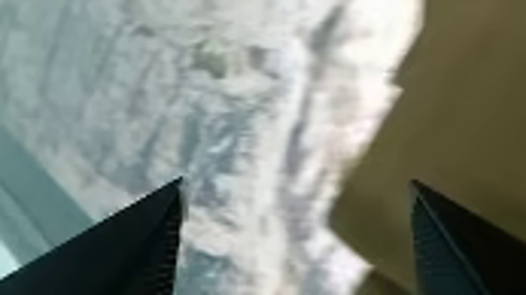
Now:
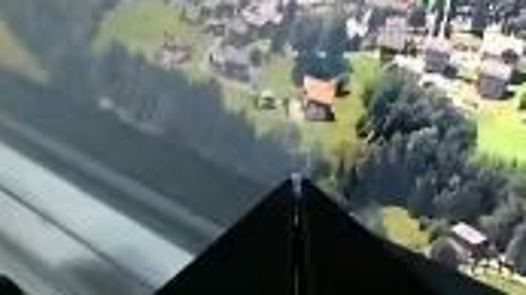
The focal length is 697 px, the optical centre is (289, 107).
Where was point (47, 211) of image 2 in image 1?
out of view
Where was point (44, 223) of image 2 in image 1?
out of view
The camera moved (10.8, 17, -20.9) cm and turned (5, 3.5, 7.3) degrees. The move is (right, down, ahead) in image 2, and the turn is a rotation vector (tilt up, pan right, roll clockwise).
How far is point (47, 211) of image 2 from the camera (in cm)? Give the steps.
Same point in image 1: out of view, so can't triangulate
Estimated depth: about 61.2 cm
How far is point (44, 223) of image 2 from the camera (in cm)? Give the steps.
Same point in image 1: out of view, so can't triangulate
Estimated depth: about 61.8 cm
